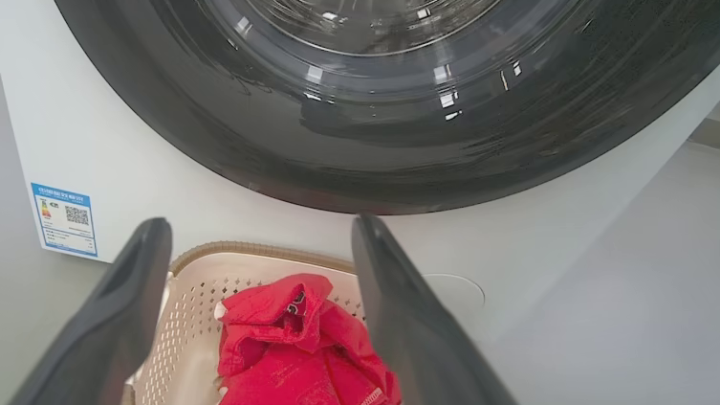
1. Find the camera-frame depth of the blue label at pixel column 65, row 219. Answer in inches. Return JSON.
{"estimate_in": 20.3}
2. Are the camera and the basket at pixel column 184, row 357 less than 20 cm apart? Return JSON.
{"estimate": false}
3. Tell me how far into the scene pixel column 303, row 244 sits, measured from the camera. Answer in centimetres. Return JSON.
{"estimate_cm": 53.5}
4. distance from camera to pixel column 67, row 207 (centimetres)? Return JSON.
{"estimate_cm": 50.1}
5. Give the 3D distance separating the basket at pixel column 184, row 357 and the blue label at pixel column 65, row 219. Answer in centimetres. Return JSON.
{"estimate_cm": 23.2}
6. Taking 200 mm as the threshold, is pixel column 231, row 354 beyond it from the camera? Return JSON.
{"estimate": true}
